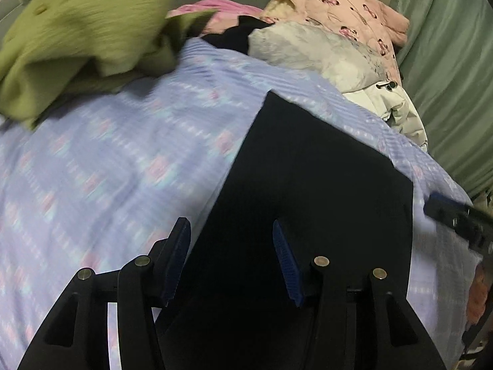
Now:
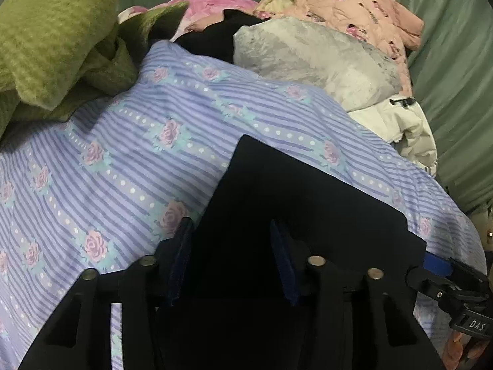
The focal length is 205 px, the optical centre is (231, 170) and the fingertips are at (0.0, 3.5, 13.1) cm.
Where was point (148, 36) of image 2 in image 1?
[187, 33]
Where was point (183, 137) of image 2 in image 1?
[225, 97]
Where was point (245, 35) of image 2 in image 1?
[258, 36]
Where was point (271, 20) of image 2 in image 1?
[277, 24]
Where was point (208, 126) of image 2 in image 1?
[242, 90]
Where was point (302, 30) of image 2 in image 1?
[302, 32]
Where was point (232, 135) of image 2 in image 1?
[259, 96]
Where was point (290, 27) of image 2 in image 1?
[292, 30]
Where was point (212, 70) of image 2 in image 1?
[237, 59]
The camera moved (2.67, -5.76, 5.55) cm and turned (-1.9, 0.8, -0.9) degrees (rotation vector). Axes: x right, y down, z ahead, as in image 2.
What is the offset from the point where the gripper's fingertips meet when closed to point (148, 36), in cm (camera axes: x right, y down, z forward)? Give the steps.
In image 1: (187, 33)
Lens distortion: too large to triangulate
Depth ≈ 18.9 cm
Right of the camera ≈ -9.7 cm
Down from the camera ≈ -15.6 cm
From the fingertips = (right, down, depth) - fingertips = (-9.7, -15.6, 18.9) - (0.0, 3.5, 13.1) = (-9.7, -19.1, 5.8) cm
Between the fingers? no
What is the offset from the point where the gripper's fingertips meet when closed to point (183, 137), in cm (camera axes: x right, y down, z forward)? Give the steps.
In image 1: (225, 97)
Lens distortion: too large to triangulate
Depth ≈ 14.5 cm
Right of the camera = (x - centre x) · depth / focal length = (183 - 231) · 14.5 / 205 = -3.4 cm
Down from the camera = (y - centre y) · depth / focal length = (137 - 170) · 14.5 / 205 = -2.3 cm
From the fingertips = (right, down, depth) - fingertips = (-3.4, -2.3, 14.5) - (0.0, 3.5, 13.1) = (-3.4, -5.8, 1.4) cm
Between the fingers? no
